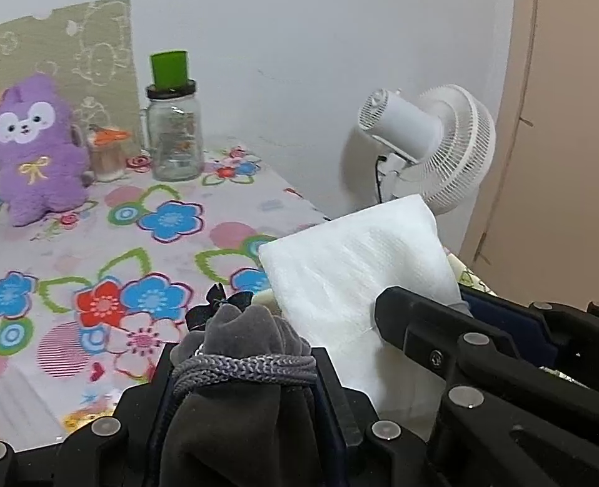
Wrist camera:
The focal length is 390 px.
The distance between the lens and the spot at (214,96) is 25.5 inches.
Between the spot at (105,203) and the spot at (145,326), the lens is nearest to the spot at (145,326).
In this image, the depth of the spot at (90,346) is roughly 11.6 inches.
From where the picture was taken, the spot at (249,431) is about 2.8 inches away.
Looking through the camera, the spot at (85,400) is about 9.9 inches away.
